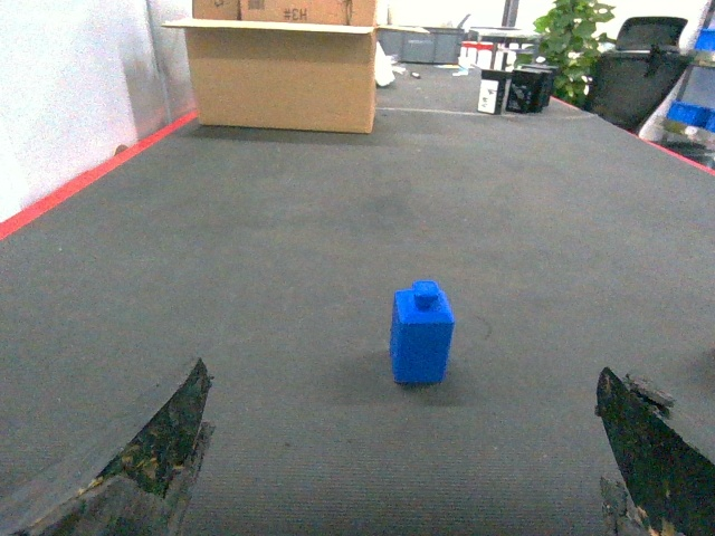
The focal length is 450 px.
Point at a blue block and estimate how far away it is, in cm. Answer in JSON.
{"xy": [422, 318], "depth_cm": 36.7}
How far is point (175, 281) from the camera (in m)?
0.532
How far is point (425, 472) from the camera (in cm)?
33.5
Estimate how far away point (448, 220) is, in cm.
71.9
